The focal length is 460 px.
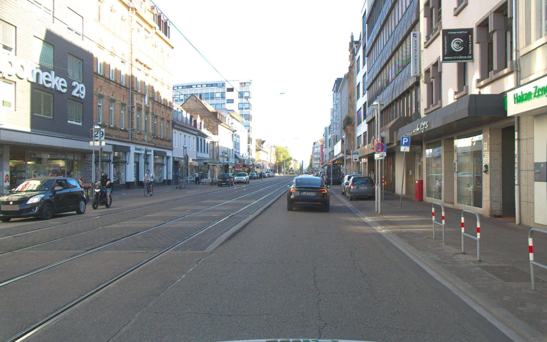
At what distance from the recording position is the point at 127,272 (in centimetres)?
716

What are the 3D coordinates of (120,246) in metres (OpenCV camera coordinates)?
(-3.34, 1.60, 9.80)

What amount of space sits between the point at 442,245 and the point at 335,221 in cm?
598

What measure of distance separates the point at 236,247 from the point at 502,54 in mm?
11528

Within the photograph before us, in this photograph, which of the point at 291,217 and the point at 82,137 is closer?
the point at 291,217

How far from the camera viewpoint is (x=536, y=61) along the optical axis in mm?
12947

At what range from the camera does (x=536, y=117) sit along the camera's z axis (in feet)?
42.2

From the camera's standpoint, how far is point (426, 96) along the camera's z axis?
25.0m

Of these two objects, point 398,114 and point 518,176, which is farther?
point 398,114

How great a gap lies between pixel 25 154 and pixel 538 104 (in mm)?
26805

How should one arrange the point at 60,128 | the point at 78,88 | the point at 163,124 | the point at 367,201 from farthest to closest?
the point at 163,124 > the point at 78,88 > the point at 60,128 > the point at 367,201

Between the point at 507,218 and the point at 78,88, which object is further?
the point at 78,88

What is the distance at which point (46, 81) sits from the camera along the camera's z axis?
29084mm

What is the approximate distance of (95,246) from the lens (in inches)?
380

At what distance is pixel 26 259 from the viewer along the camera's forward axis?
8359mm

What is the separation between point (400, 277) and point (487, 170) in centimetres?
1076

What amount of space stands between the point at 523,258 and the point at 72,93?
31.3m

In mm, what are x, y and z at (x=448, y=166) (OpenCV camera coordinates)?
(7948, -66, 21389)

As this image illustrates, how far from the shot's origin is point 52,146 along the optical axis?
27198 millimetres

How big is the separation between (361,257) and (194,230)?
211 inches

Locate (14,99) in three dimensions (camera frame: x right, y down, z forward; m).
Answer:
(-15.10, -3.77, 26.40)

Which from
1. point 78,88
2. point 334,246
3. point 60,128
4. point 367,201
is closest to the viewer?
point 334,246

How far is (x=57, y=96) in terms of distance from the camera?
30661mm
